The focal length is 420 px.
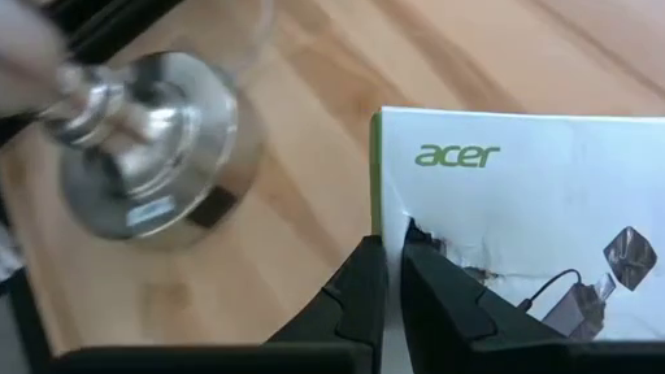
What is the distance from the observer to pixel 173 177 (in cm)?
24.3

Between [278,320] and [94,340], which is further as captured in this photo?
[94,340]

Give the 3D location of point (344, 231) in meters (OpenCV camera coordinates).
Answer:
(0.007, 0.026, 0.241)

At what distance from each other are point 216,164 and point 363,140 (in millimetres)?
87

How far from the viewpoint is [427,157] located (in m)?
0.103

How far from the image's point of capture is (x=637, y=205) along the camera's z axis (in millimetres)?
104

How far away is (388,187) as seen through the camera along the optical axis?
10.2 cm

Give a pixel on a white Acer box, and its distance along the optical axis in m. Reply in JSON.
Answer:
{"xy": [556, 216], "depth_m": 0.103}

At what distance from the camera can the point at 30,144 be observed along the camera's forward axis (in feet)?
1.135

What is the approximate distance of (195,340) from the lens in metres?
0.249

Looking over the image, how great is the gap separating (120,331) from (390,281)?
23.3 cm

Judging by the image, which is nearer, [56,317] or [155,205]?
[155,205]

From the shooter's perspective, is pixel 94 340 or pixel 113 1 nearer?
pixel 94 340

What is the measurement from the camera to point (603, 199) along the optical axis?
103mm

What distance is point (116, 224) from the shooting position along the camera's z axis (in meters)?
0.250

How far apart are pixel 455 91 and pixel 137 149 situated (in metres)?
0.185

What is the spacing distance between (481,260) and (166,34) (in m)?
0.319

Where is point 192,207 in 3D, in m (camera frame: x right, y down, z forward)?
(-0.078, 0.011, 0.241)
